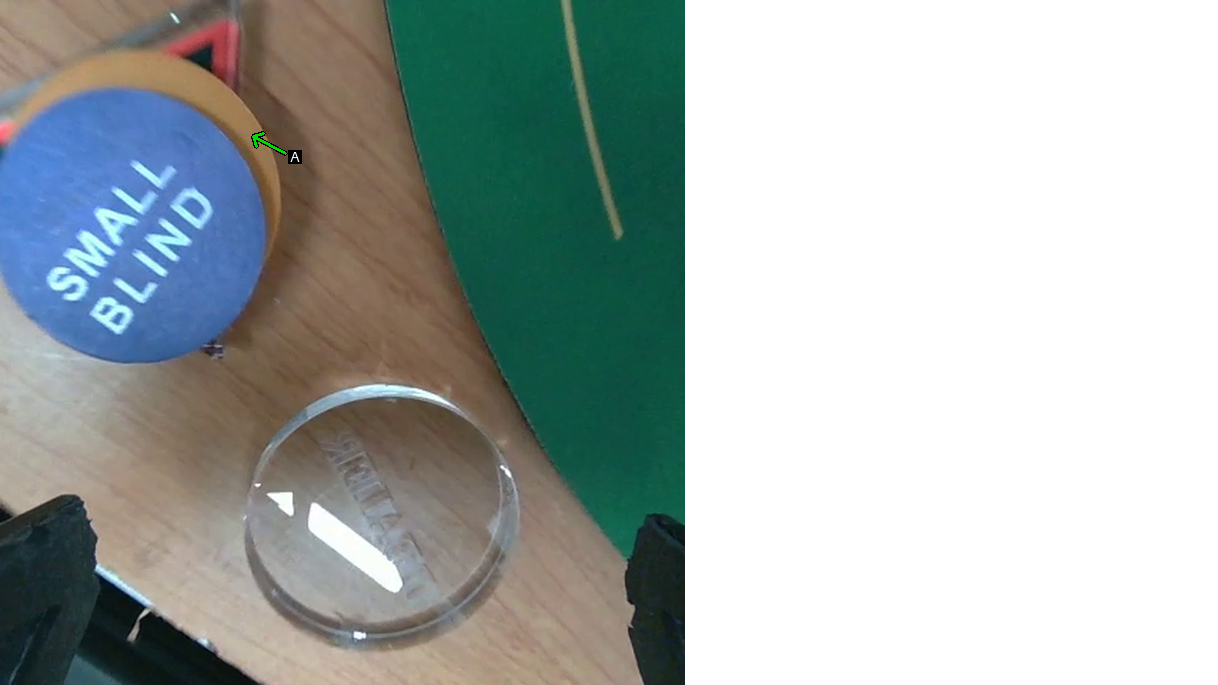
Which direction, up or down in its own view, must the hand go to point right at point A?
Up
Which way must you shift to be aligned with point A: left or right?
Left
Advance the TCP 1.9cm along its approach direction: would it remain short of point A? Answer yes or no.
Yes
